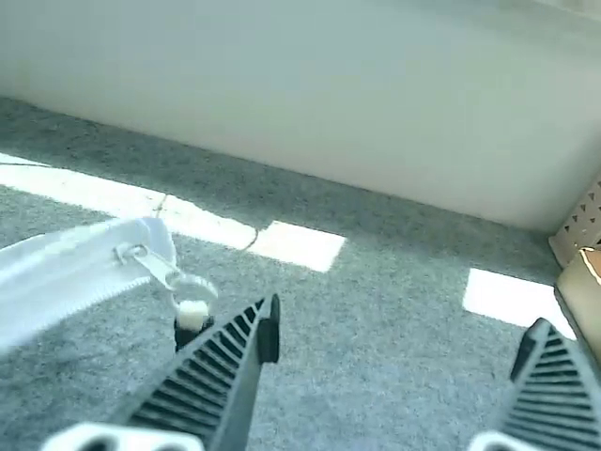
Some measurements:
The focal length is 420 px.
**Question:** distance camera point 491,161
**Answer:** 48.5 centimetres.

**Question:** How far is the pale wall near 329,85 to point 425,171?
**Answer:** 15.3 centimetres.

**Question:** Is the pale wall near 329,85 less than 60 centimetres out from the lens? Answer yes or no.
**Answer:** Yes.

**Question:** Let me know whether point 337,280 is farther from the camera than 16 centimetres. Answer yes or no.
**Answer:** Yes.

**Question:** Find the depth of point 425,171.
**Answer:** 50.2 centimetres.

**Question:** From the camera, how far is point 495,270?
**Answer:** 45.6 centimetres.

